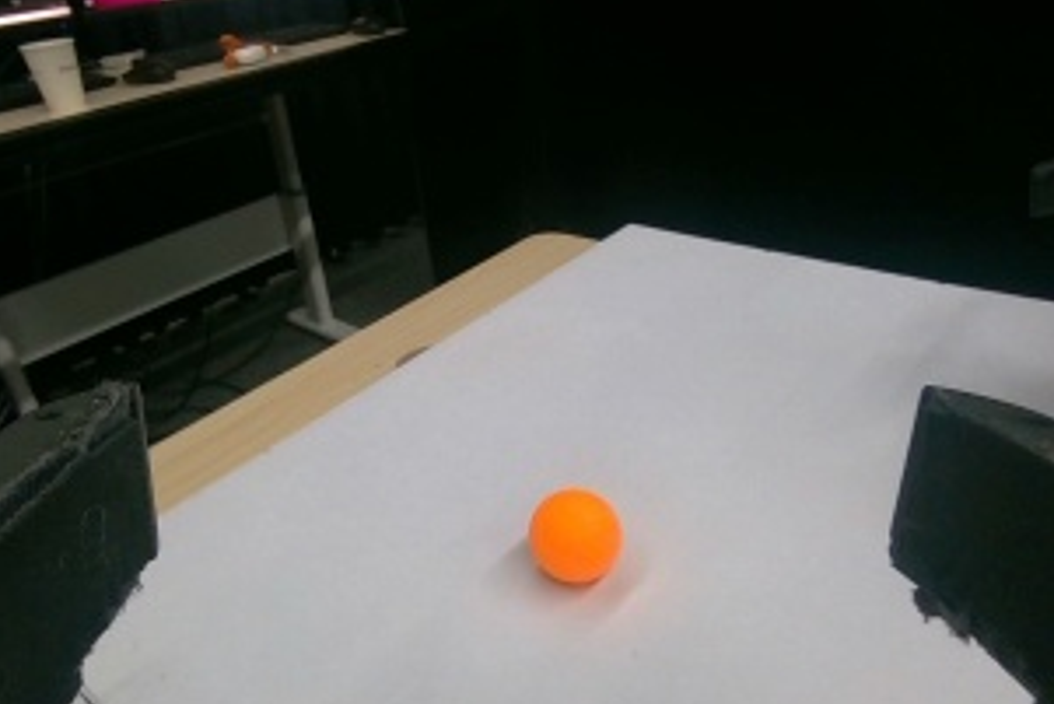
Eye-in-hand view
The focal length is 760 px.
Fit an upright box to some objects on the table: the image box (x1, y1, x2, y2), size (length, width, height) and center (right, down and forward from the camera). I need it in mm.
orange ball: [529, 487, 623, 585]; [37, 30, 39]; [21, 86, 333] mm

